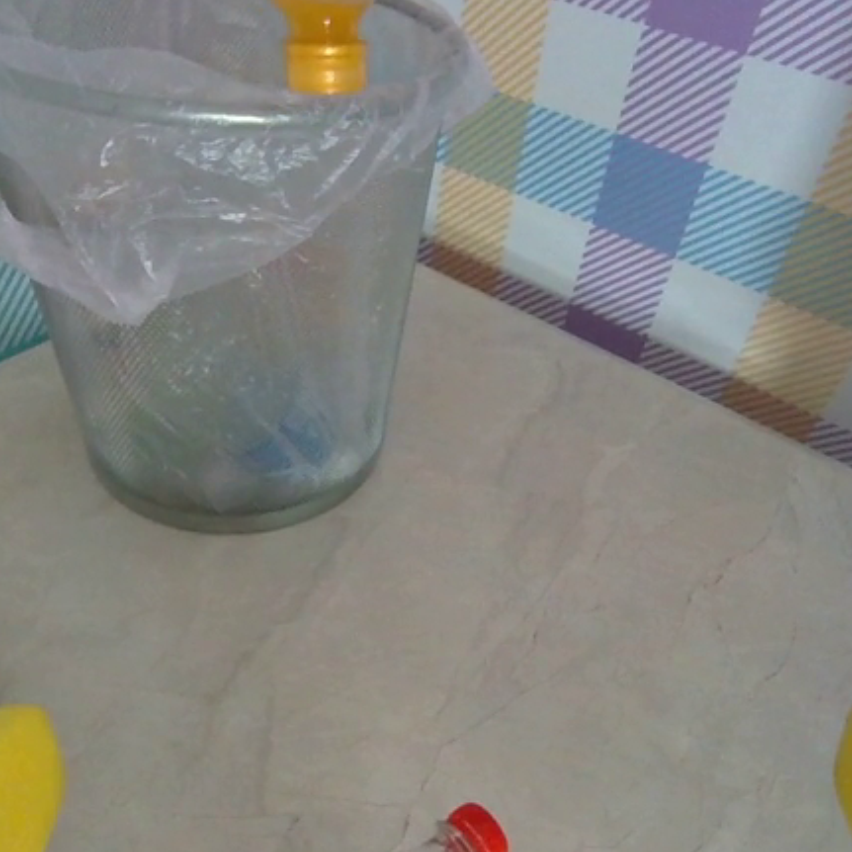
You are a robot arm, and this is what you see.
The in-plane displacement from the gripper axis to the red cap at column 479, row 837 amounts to 1.6 centimeters to the right and 22.7 centimeters down.
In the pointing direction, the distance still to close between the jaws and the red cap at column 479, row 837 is 16.2 centimeters.
